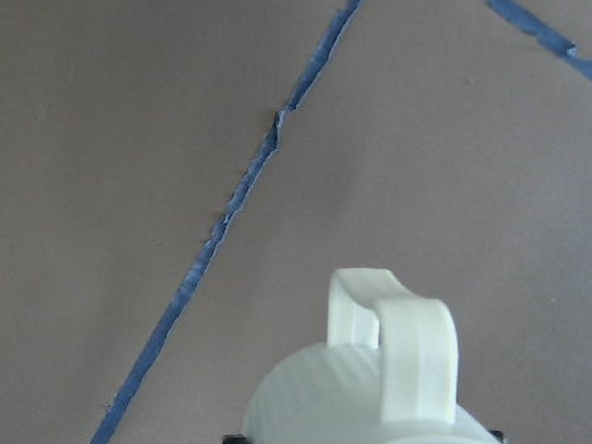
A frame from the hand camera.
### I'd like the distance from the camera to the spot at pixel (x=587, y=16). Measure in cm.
38.1

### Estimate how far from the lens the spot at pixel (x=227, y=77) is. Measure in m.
0.342

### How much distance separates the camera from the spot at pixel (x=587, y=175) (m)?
0.410

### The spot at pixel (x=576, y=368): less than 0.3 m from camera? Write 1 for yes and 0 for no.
0

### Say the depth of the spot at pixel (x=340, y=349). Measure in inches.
8.5

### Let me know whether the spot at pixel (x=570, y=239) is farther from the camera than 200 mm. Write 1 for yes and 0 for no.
1

